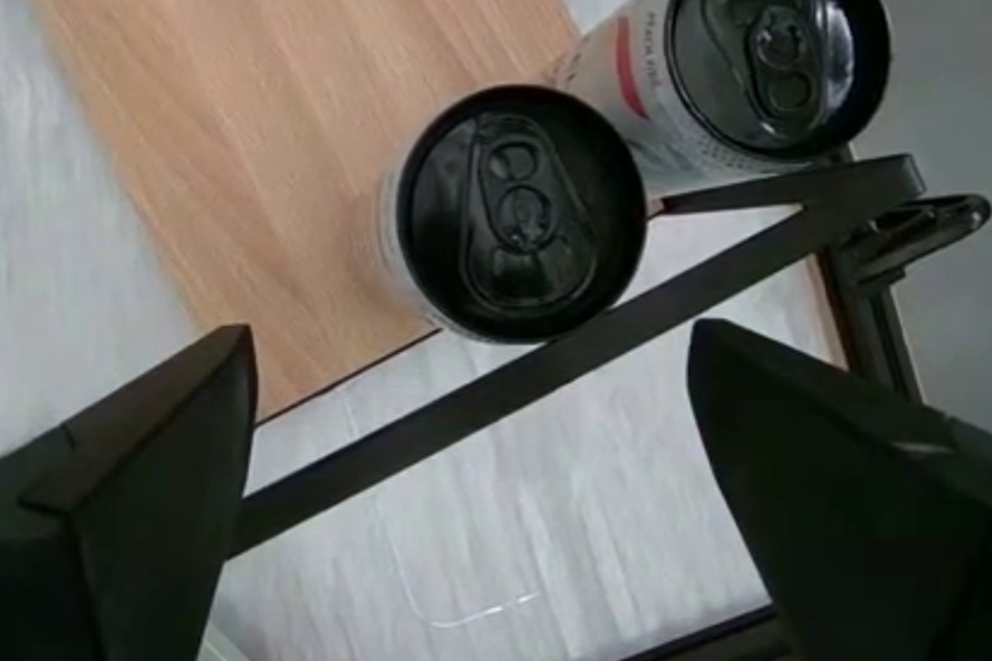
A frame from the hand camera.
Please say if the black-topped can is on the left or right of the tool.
Right.
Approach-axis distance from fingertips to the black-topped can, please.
Roughly 6.0 cm.
